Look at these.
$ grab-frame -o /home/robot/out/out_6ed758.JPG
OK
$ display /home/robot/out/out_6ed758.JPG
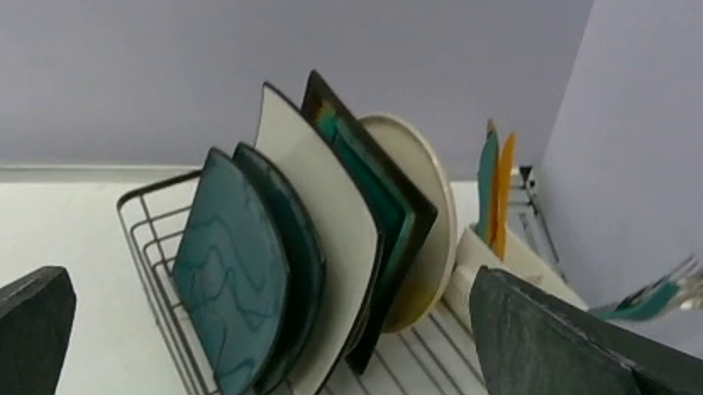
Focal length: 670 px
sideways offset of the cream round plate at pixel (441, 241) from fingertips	14 centimetres right.
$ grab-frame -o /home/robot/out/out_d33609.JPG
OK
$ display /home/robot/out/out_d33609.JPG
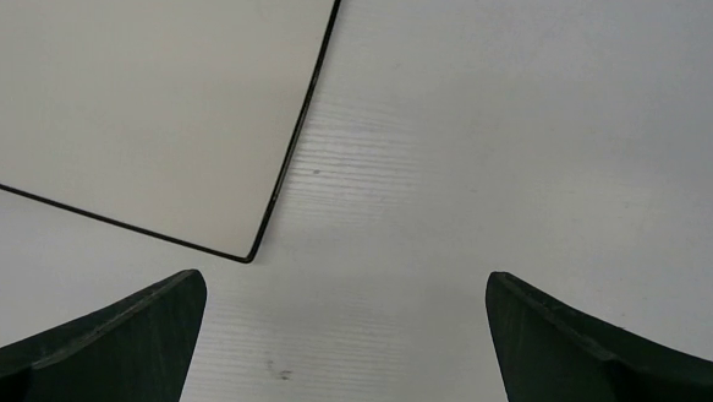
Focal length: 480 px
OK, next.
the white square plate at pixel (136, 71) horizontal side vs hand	Left.
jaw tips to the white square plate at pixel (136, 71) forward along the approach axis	17 centimetres.
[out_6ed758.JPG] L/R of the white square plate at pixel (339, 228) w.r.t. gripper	Right.
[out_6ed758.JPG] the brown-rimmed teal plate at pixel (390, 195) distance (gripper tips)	35 centimetres.
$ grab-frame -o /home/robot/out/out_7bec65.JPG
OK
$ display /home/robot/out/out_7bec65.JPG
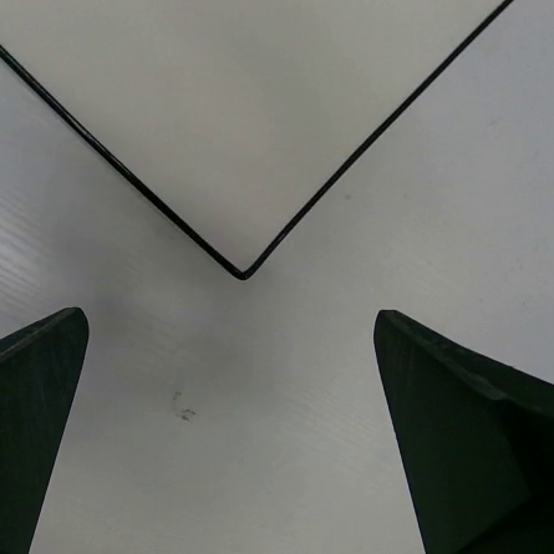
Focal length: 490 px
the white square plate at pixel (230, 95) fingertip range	10 centimetres.
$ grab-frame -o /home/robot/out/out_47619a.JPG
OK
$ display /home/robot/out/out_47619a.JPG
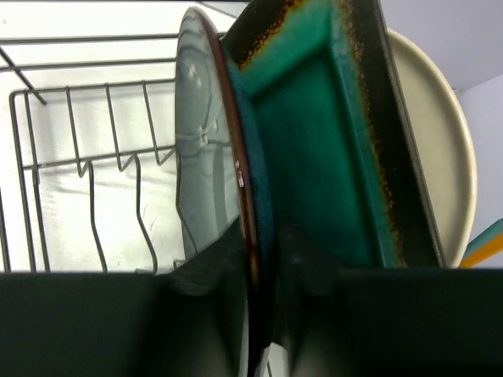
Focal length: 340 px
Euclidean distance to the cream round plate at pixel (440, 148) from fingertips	10 centimetres.
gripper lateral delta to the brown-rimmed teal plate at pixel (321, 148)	3 centimetres right.
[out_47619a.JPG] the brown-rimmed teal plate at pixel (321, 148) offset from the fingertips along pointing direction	4 centimetres.
